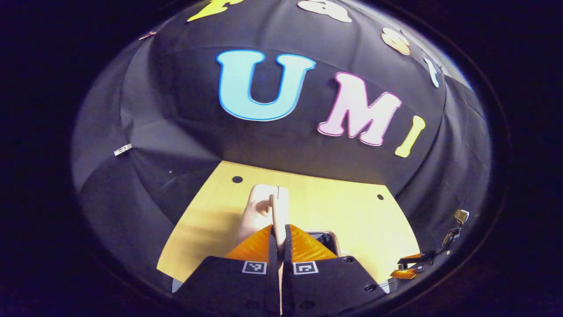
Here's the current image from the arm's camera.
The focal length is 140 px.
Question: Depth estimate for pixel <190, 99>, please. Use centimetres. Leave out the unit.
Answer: 44

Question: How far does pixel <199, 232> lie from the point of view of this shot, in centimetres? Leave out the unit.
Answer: 39

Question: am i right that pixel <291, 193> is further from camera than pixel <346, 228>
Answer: Yep

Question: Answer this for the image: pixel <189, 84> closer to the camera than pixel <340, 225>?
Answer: Yep

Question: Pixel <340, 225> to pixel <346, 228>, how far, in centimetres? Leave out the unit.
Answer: 3

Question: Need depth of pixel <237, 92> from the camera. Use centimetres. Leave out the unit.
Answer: 43

